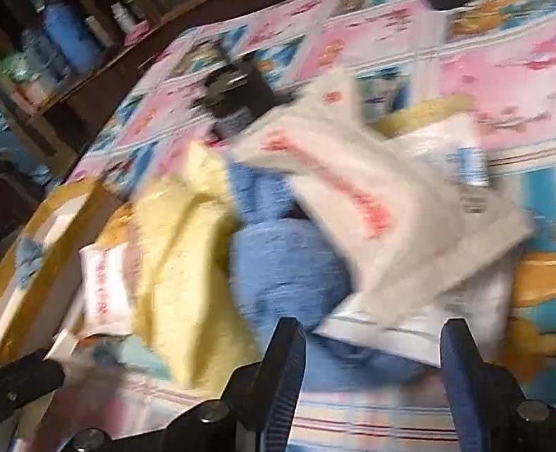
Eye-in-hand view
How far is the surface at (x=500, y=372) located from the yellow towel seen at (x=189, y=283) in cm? Approx. 14.1 centimeters.
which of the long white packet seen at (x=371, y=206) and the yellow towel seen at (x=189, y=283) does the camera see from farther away The yellow towel.
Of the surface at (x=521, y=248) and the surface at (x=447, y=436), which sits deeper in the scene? The surface at (x=521, y=248).
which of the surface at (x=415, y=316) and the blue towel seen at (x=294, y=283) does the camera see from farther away The blue towel seen at (x=294, y=283).
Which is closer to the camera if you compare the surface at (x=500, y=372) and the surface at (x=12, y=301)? The surface at (x=500, y=372).
